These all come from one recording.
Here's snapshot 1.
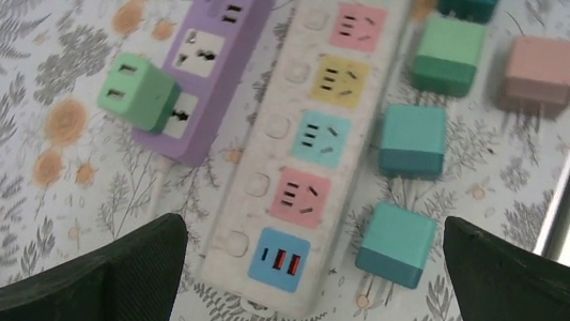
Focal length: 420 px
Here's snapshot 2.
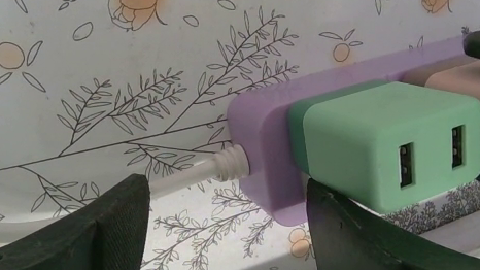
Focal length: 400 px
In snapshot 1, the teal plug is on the left.
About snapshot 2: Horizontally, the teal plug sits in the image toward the right.
